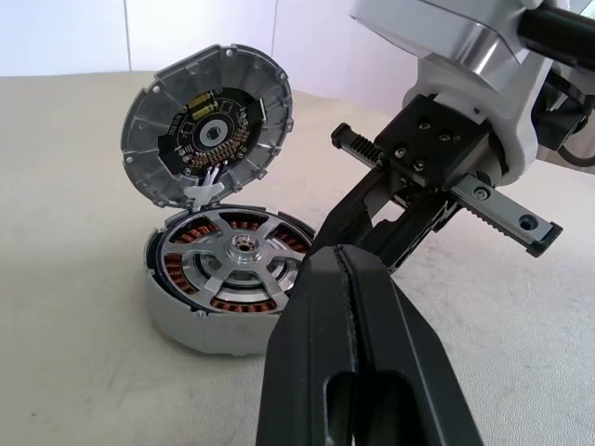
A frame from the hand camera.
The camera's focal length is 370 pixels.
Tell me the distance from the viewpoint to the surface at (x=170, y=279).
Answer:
Roughly 0.162 m.
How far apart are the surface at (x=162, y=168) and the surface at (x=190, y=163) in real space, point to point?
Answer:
Roughly 0.014 m.
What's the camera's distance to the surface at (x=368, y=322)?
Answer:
Roughly 0.063 m.
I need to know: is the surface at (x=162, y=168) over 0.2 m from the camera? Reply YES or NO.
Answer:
NO.
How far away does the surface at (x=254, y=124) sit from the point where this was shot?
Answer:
Roughly 0.184 m.
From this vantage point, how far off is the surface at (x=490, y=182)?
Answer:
Roughly 0.156 m.
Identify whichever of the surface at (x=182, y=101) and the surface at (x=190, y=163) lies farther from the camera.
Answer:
The surface at (x=190, y=163).
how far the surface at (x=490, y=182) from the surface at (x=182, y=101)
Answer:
Roughly 0.135 m.
